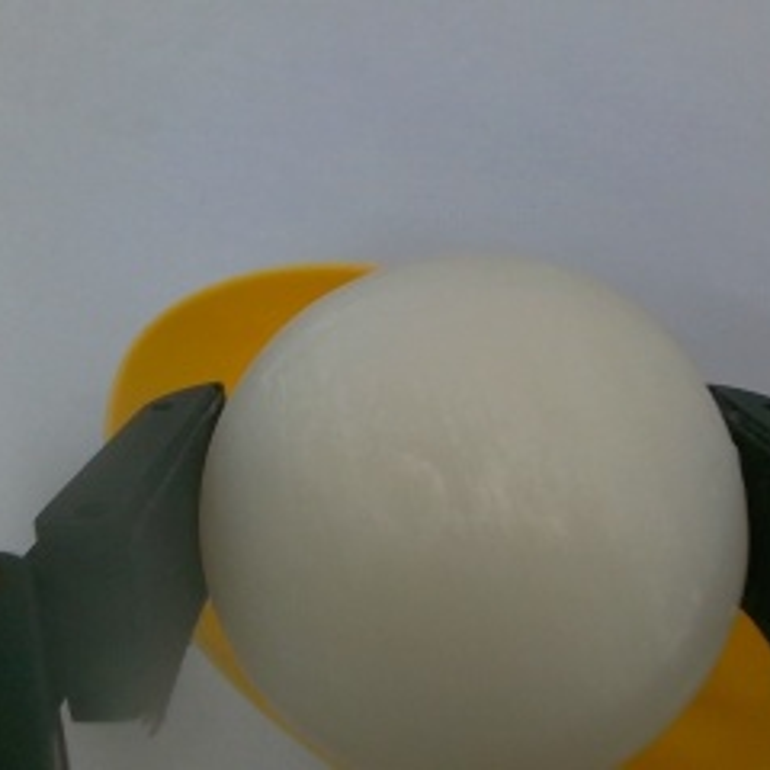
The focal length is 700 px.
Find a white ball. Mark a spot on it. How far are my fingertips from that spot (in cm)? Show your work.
Where the fingertips would meet: pixel (455, 425), depth ~ 11.2 cm
White ball: pixel (473, 502), depth ~ 7.0 cm
Forward = object depth - fingertip depth = 7.0 - 11.2 = -4.2 cm
Right of the fingertips ~ -0.1 cm
Down from the fingertips ~ 0.5 cm
Distance = sqrt(forward**2 + right**2 + down**2) = sqrt((-4.2)**2 + (-0.1)**2 + 0.5**2) = 4.2 cm
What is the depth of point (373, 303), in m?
0.08
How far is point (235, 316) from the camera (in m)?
0.13
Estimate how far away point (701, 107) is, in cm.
19.0
